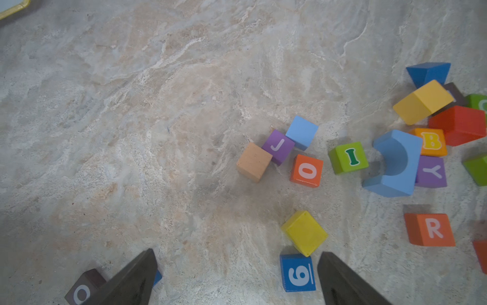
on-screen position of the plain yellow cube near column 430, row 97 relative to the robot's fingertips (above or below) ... above
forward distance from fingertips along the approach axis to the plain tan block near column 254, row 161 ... 0.105 m
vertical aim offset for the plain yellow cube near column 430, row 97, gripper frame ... up: 0.062 m
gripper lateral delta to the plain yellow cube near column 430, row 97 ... right: 0.216 m
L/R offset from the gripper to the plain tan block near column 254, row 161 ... right: 0.019 m
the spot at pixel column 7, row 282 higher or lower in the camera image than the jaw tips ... lower
